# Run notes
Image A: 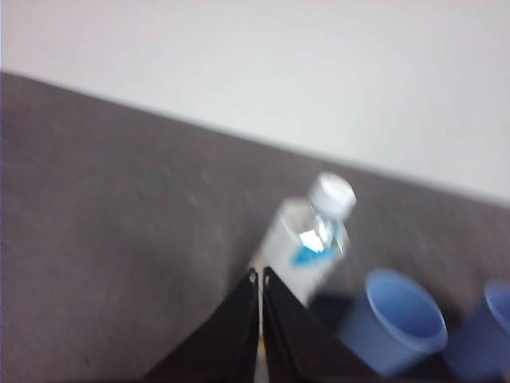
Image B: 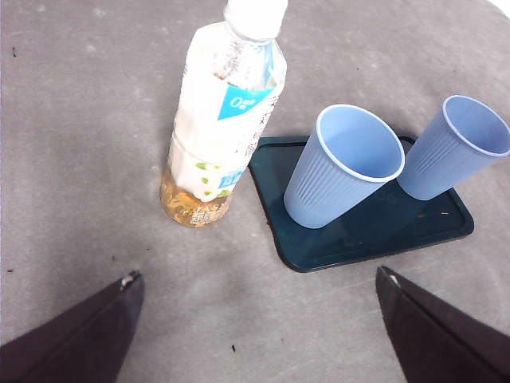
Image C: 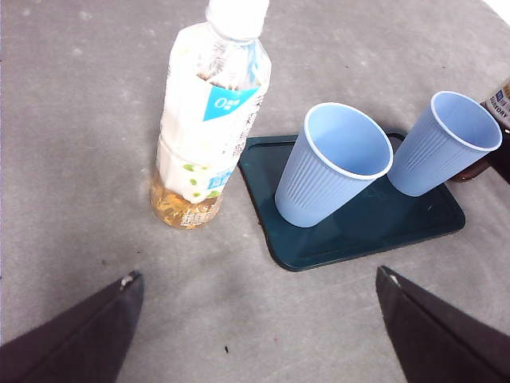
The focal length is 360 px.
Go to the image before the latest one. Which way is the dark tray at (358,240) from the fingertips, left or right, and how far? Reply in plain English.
The TCP must translate sideways to align with the dark tray at (358,240), by 10cm right.

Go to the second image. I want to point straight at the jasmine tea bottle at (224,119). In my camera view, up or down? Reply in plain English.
To point right at the jasmine tea bottle at (224,119), the image-frame shift for the gripper is up.

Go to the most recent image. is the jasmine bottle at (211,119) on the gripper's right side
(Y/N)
N

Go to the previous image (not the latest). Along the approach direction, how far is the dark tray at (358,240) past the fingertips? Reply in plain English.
Along the tool axis, the dark tray at (358,240) sits beyond the tool tip by 23cm.

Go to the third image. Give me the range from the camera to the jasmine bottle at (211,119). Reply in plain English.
The range from the camera to the jasmine bottle at (211,119) is 22cm.

